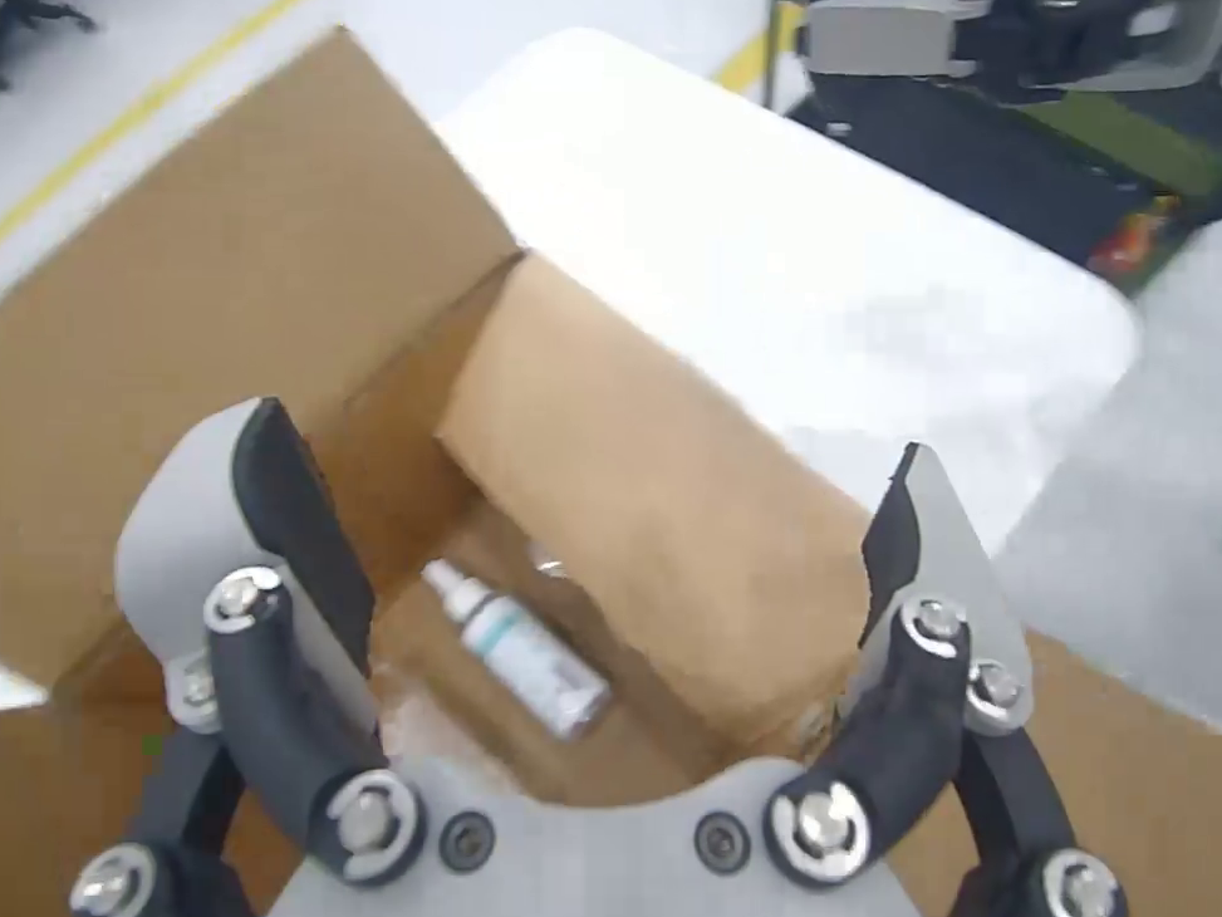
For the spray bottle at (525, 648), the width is 4.1 centimetres.
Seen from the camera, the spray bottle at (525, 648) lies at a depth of 34.9 centimetres.
